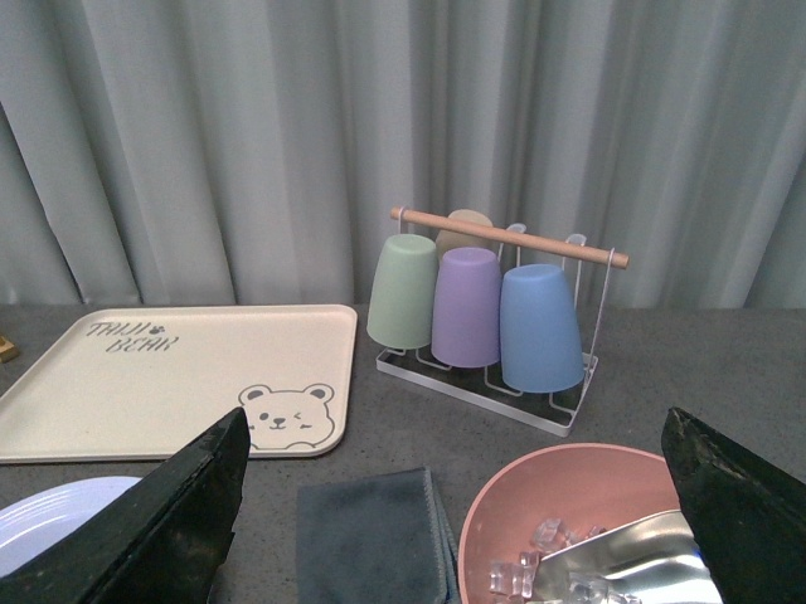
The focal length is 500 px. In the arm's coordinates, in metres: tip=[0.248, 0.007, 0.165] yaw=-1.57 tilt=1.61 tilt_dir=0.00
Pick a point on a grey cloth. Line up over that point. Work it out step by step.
Grey cloth: at (372, 540)
Where the gripper would land: below the picture
Offset right in the picture ≈ -0.042 m
Offset up in the picture ≈ 0.185 m
Picture right, in the arm's axes = (cos(yaw), sin(yaw)) = (cos(-1.57), sin(-1.57)) = (0.001, -1.000)
Picture up, in the arm's axes = (-sin(yaw), cos(yaw)) = (1.000, 0.001)
Move = offset right × picture right + offset up × picture up = -0.042 × (0.001, -1.000) + 0.185 × (1.000, 0.001) = (0.185, 0.042) m
New position = tip + move = (0.248, 0.007) + (0.185, 0.042) = (0.433, 0.049) m
Length of the move = √(0.185² + 0.042²) = 0.190 m
Lined up before moving (within 0.02 m)? 0.190 ≥ 0.02, so no
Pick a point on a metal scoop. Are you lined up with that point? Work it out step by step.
Metal scoop: at (593, 544)
Where the gripper would land: below the picture
Offset right in the picture ≈ 0.109 m
Offset up in the picture ≈ 0.137 m
Picture right, in the arm's axes = (cos(yaw), sin(yaw)) = (cos(-1.57), sin(-1.57)) = (0.001, -1.000)
Picture up, in the arm's axes = (-sin(yaw), cos(yaw)) = (1.000, 0.001)
Move = offset right × picture right + offset up × picture up = 0.109 × (0.001, -1.000) + 0.137 × (1.000, 0.001) = (0.137, -0.109) m
New position = tip + move = (0.248, 0.007) + (0.137, -0.109) = (0.385, -0.102) m
Length of the move = √(0.137² + (-0.109)²) = 0.175 m
Lined up (within 0.02 m)? 0.175 ≥ 0.02, so no
